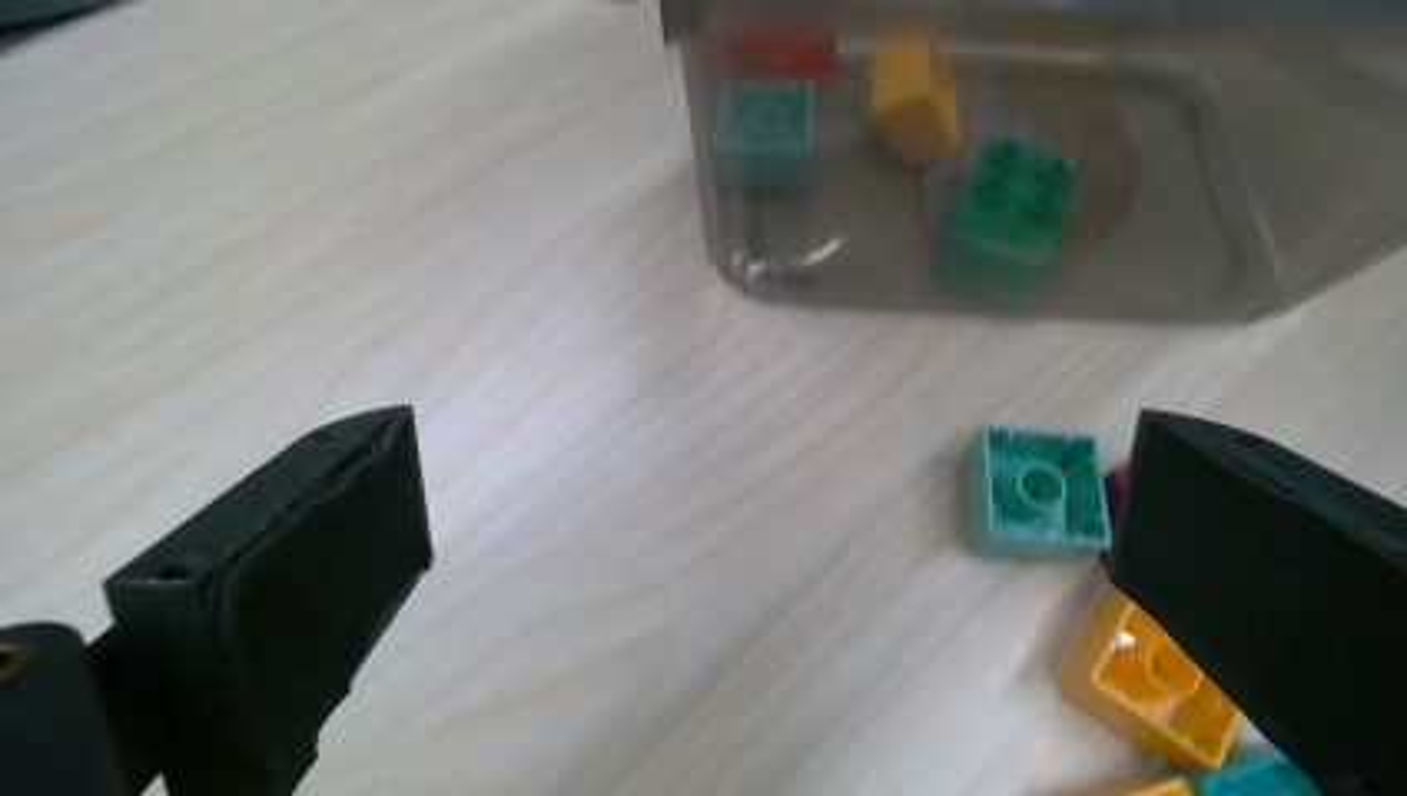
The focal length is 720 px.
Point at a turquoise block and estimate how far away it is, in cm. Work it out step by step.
Pixel: (1033, 475)
Opposite edges: (967, 489), (1103, 489)
Apparent span = 1103 - 967 = 136 px
True span ~ 3.5 cm
Depth = focal length * true span / apparent span = 720 * 3.5 / 136 = 18.5 cm
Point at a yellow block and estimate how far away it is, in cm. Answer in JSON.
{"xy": [1129, 674], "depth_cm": 17.8}
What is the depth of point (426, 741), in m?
0.189
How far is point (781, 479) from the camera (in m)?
0.218
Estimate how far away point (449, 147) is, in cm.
27.6
